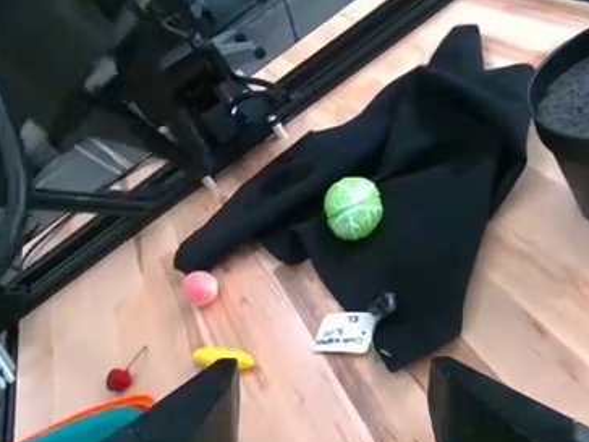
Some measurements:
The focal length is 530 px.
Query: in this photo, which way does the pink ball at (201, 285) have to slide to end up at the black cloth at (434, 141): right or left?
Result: Right.
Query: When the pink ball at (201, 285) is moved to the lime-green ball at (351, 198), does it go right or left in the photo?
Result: Right.
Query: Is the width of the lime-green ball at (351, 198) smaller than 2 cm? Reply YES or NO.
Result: NO.
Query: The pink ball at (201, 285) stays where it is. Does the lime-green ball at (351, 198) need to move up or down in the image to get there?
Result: Down.
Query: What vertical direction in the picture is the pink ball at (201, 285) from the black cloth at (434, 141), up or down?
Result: Down.
